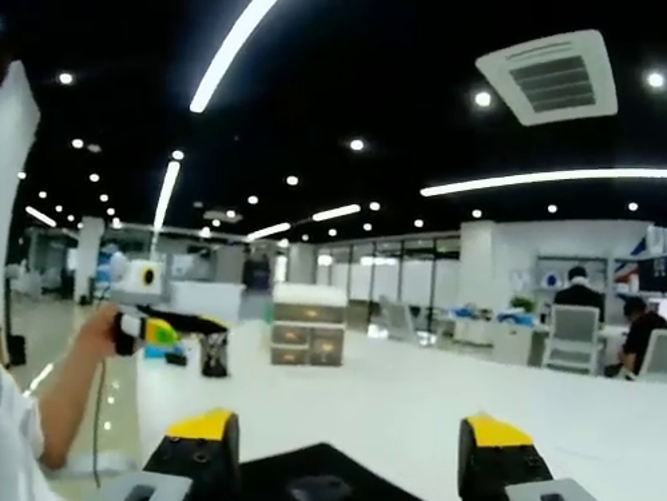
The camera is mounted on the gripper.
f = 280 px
Q1. Which of pixel (448, 271) and pixel (158, 279) is the camera farther from? Reply in plain English.
A1. That would be pixel (448, 271).

Q2. For this image, determine the depth of pixel (489, 111). Round it. Reply in plain English.
A2. Roughly 2.3 m from the viewpoint.

Q3. Depth of pixel (376, 242) from the viewer? Round it. Reply in plain English.
A3. It's roughly 6.2 m from the lens.

Q4. In this picture, how far from the camera is pixel (578, 365)? Round it. Reply in plain English.
A4. The depth is 1.5 m.

Q5. What's the length of the vector from pixel (158, 279) to pixel (579, 310)? Round it. Reply in plain English.
A5. Roughly 2.5 m.

